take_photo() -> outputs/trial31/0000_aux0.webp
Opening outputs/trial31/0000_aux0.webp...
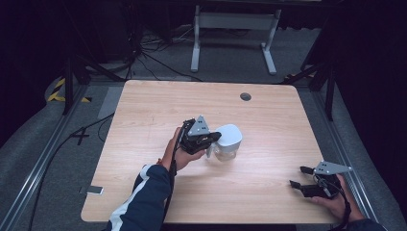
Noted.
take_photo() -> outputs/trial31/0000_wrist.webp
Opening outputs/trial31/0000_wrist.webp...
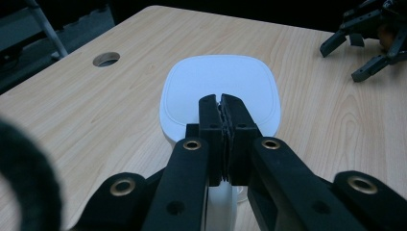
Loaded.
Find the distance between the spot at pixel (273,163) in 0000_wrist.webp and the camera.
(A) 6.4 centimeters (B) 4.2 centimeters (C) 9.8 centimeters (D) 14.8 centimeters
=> A
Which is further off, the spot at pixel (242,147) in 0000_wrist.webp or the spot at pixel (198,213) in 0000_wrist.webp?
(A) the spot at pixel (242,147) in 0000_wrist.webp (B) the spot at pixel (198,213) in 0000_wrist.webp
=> A
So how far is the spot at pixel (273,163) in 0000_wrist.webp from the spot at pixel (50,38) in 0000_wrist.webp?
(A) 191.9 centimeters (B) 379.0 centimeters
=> A
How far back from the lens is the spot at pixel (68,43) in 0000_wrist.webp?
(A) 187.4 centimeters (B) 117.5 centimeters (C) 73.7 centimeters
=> A
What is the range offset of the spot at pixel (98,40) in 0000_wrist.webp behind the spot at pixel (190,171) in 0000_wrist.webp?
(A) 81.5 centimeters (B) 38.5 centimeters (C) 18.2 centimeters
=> B
